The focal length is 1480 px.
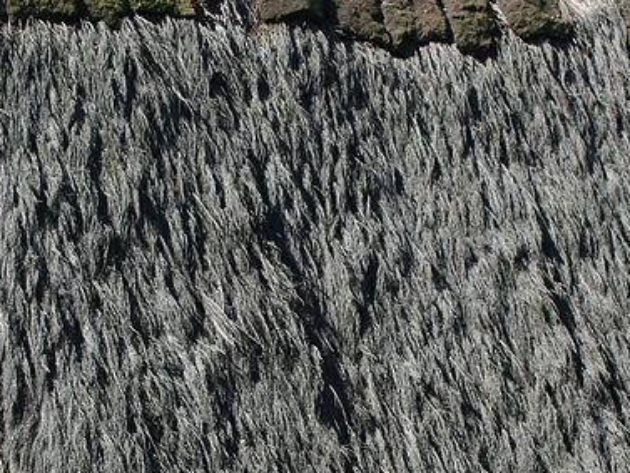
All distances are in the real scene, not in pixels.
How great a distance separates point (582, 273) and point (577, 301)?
0.93 feet

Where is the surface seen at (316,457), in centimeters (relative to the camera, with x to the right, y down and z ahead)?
(1, 133, 886)

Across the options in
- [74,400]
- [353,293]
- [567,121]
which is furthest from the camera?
[567,121]

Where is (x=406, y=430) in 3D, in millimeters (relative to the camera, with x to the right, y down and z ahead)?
(576, 1215, 9236)

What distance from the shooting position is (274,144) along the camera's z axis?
1029 centimetres

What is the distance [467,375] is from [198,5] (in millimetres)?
3348

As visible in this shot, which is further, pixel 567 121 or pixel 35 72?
pixel 567 121

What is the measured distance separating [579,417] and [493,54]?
3278 millimetres

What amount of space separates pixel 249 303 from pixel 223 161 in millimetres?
1165

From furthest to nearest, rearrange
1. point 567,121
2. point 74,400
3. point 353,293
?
1. point 567,121
2. point 353,293
3. point 74,400

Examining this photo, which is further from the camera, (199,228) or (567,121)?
(567,121)

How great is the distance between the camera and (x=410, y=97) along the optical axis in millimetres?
11168

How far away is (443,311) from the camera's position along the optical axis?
10053mm

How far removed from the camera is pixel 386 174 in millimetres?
10624

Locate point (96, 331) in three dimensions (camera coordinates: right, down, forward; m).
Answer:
(-1.29, 0.56, 8.69)

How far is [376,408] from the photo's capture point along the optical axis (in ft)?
30.6

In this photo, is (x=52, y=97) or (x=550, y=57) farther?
(x=550, y=57)

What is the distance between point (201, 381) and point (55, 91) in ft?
7.43

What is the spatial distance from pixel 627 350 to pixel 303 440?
9.33ft

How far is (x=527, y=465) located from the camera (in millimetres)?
9459

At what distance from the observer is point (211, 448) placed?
338 inches

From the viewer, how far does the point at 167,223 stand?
31.0 feet

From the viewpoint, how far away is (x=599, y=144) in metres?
11.7
